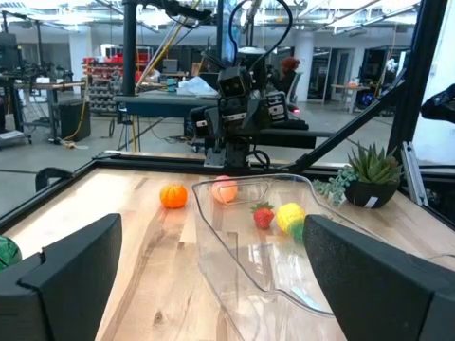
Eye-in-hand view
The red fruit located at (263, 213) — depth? 49.3 centimeters
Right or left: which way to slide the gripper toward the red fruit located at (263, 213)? right
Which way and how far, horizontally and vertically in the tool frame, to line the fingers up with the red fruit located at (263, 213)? right: 11.1 centimeters and down: 17.4 centimeters
